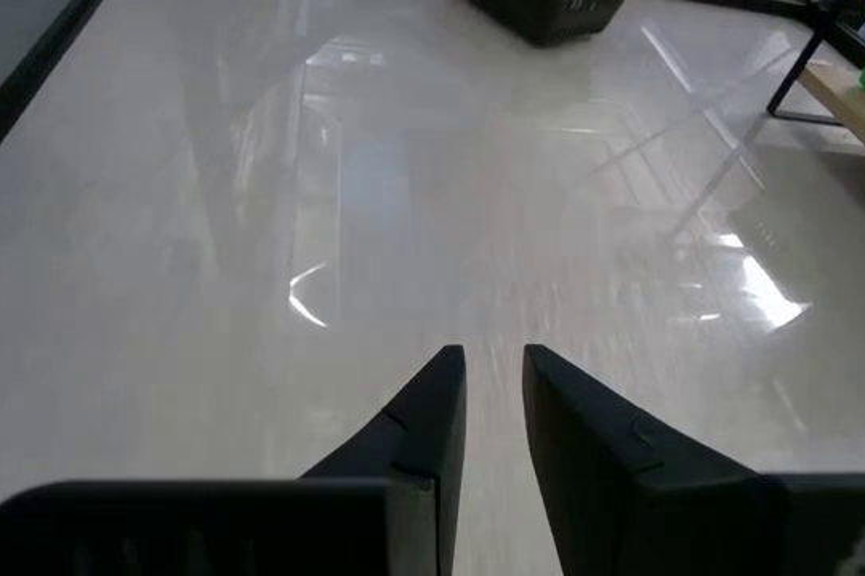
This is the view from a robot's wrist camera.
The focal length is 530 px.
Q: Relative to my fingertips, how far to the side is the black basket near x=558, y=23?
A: 7.2 cm right.
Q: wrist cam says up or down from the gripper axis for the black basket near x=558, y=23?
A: Up.
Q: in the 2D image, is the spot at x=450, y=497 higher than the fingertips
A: No.
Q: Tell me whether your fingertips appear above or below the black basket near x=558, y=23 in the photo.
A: Below.
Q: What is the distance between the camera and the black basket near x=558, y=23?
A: 44.1 cm.
